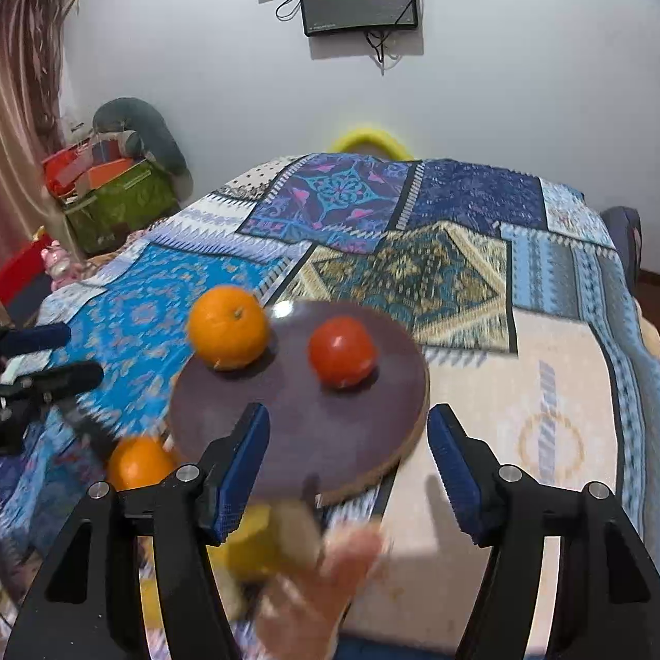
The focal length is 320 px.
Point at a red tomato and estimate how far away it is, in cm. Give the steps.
Location: (340, 358)
Endpoints: (324, 322), (360, 384)
Size in pixels = sqrt((360 - 324)^2 + (384 - 322)^2) = 72 px
Actual size: about 5.0 cm
Distance from the camera = focal length * actual size / size in pixels = 320 * 5.0 / 72 = 22.2 cm
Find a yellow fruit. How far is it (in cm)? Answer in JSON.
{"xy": [256, 543], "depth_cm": 12.0}
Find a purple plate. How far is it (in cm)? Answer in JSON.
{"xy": [304, 430], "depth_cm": 21.2}
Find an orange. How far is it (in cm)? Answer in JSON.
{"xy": [228, 326], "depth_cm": 22.6}
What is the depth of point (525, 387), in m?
0.214
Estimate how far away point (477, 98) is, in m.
0.850
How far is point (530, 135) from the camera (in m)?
0.881
